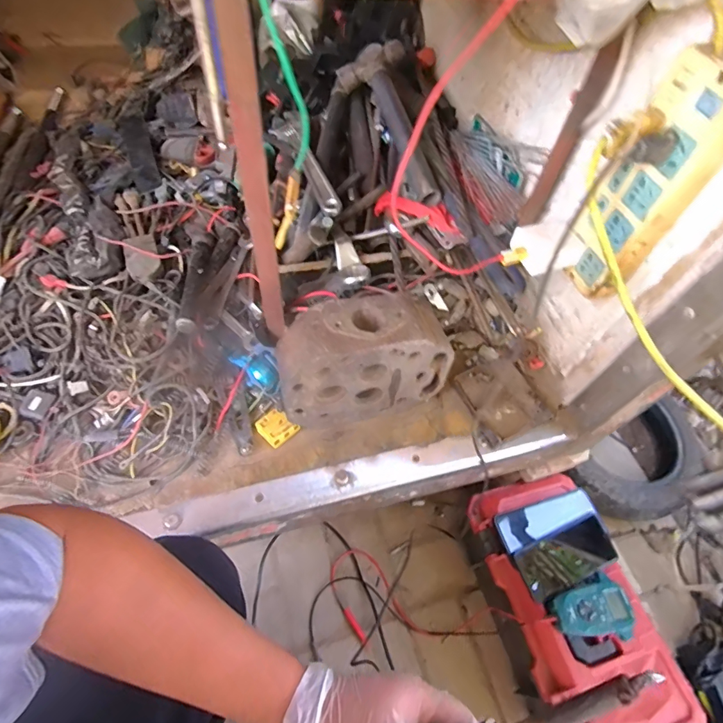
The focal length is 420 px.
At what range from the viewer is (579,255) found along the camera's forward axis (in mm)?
482

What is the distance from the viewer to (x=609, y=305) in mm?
493

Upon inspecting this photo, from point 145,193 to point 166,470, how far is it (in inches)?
18.68

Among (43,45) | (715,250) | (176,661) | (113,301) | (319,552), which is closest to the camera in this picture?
(176,661)

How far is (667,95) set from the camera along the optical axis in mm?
355

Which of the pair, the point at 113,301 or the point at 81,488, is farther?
the point at 113,301

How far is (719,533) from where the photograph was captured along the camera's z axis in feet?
1.65

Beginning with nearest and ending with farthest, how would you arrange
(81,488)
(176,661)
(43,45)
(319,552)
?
(176,661) < (81,488) < (319,552) < (43,45)

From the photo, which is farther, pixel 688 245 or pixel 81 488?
pixel 81 488

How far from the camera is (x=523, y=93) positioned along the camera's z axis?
570mm

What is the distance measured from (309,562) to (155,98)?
37.68 inches

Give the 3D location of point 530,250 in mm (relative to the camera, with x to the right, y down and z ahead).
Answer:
(194, -127, 488)

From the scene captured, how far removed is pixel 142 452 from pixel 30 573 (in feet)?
0.89

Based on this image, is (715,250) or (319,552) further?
(319,552)

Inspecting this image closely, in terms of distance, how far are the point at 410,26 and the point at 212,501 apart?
0.89m

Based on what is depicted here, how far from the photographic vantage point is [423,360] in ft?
1.65

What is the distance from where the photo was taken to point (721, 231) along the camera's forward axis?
1.204 ft

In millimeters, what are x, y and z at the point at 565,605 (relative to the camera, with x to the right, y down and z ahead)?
(276, 331, 576)

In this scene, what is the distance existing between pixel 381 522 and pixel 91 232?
27.26 inches

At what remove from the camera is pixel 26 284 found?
0.61 meters

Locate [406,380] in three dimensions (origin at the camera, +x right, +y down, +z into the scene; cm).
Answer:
(5.6, 2.4, 53.0)

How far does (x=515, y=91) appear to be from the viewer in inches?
22.98

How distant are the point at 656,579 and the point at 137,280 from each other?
1.03 meters
